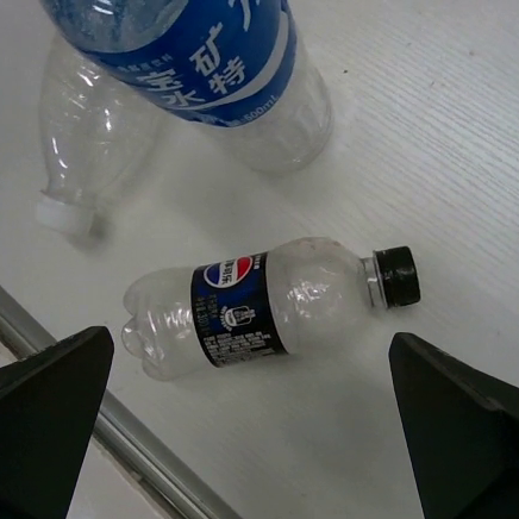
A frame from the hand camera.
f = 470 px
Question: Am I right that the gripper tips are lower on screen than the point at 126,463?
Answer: no

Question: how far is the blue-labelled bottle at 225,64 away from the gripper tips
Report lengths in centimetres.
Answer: 8.6 centimetres

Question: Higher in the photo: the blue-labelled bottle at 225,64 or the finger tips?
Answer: the blue-labelled bottle at 225,64

